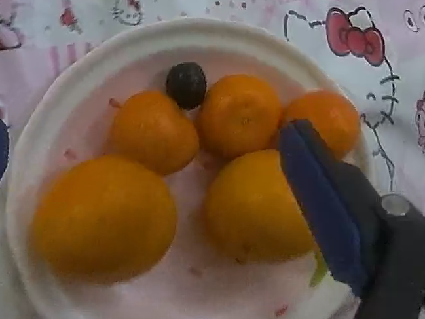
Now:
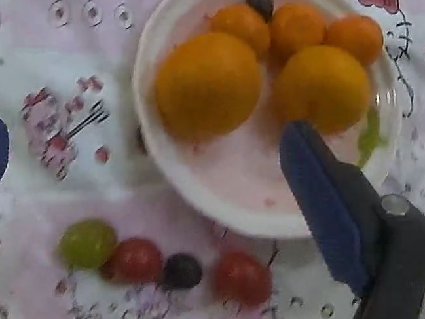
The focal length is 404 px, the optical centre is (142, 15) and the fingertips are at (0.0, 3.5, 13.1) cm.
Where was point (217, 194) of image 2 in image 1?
out of view
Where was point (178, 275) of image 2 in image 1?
out of view
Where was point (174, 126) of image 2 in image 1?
[65, 268]
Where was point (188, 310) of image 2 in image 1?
out of view
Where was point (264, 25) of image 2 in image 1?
[187, 124]
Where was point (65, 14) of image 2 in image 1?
out of view
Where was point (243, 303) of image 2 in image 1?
out of view
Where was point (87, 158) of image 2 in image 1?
out of view
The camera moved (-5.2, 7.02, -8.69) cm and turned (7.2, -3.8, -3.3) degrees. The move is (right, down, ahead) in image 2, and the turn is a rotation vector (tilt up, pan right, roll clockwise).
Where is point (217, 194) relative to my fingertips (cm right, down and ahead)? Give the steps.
Same point in image 1: out of view, so can't triangulate
Depth by eye ~ 21.9 cm
Right of the camera ~ 4.4 cm
Down from the camera ~ 10.6 cm
From the fingertips = (right, down, depth) - fingertips = (4.4, 10.6, 21.9) - (0.0, 3.5, 13.1) = (4.4, 7.1, 8.8) cm
Between the fingers? no
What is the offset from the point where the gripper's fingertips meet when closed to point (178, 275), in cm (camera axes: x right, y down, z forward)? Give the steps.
Same point in image 1: out of view, so can't triangulate
Depth by eye ~ 19.8 cm
Right of the camera ~ 2.0 cm
Down from the camera ~ 15.1 cm
From the fingertips = (right, down, depth) - fingertips = (2.0, 15.1, 19.8) - (0.0, 3.5, 13.1) = (2.0, 11.6, 6.7) cm
Between the fingers? no
